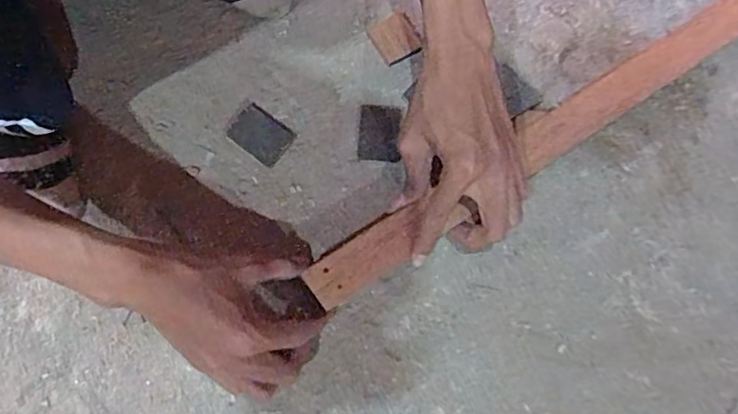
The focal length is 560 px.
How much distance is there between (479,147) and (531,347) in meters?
0.170

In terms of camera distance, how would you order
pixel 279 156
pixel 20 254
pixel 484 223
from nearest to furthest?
1. pixel 20 254
2. pixel 484 223
3. pixel 279 156

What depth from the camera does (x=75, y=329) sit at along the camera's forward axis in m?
0.419

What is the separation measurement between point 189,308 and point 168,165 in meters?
0.147

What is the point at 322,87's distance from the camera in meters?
0.493

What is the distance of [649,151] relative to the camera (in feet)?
1.661

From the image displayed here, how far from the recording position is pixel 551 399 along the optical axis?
1.505 feet

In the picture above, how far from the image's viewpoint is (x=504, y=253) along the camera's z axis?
48.3cm

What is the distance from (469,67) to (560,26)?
17.6cm

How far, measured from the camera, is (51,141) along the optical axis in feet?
1.405

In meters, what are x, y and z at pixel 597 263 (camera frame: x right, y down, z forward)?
(0.179, 0.042, 0.484)

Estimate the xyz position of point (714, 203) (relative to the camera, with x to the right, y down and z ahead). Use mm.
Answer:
(277, -6, 500)

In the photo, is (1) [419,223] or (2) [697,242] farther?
(2) [697,242]

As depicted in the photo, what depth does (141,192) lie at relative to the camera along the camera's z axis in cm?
44.9

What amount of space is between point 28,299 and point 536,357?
39.9 centimetres

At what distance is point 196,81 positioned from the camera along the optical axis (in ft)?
1.548

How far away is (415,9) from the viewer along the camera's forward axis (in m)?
0.519

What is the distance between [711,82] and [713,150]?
6.8cm

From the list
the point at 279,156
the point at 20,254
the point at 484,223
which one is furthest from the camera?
the point at 279,156

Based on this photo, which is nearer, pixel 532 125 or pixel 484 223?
pixel 484 223

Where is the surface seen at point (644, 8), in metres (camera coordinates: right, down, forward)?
(0.252, -0.188, 0.544)

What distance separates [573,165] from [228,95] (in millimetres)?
303

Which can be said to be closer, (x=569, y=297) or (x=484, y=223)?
(x=484, y=223)
